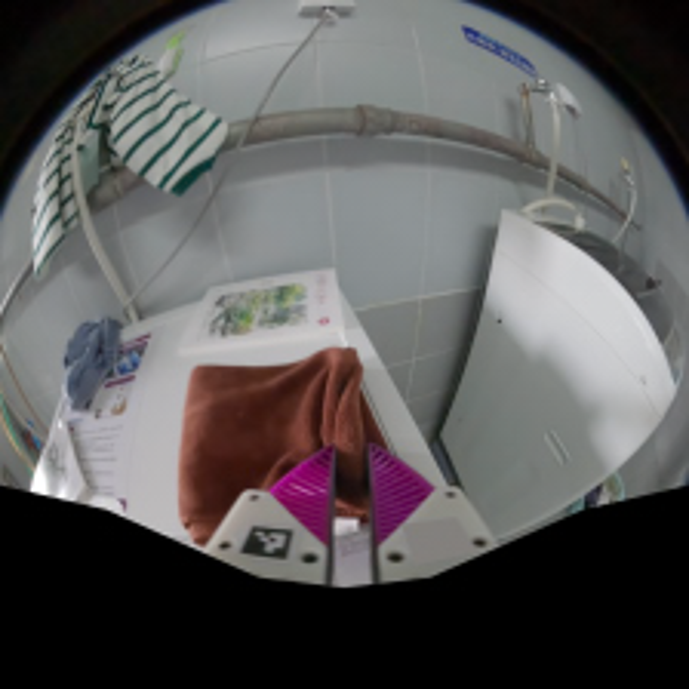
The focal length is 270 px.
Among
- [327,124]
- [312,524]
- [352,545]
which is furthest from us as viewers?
[327,124]

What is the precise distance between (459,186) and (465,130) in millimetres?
162

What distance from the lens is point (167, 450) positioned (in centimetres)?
21.9

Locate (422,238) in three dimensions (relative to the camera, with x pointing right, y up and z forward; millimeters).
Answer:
(163, 221, 519)

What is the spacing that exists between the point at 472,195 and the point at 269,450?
0.60 meters

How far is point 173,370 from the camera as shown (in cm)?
31.0

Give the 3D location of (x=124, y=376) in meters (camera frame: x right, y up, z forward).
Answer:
(-0.338, -0.051, 0.304)

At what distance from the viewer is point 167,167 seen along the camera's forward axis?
19.5cm

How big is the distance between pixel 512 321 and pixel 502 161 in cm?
38.4

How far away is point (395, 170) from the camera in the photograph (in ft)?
1.36

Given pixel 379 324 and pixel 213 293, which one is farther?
pixel 379 324

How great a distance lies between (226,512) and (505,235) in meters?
0.59

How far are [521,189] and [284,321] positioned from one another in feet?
2.16

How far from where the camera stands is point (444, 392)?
0.90 metres

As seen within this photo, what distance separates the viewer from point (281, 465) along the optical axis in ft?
0.59

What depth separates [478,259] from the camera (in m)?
0.59

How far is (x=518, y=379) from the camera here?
0.48 metres

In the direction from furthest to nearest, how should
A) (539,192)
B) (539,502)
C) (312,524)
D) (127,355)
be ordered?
(539,192)
(539,502)
(127,355)
(312,524)

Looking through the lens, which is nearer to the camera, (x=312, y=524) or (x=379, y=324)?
(x=312, y=524)

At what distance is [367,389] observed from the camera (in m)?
0.27

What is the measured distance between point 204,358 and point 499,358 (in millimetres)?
577

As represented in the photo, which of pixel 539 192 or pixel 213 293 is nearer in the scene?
pixel 213 293

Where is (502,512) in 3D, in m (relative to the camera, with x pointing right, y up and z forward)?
(0.436, -0.465, 0.530)
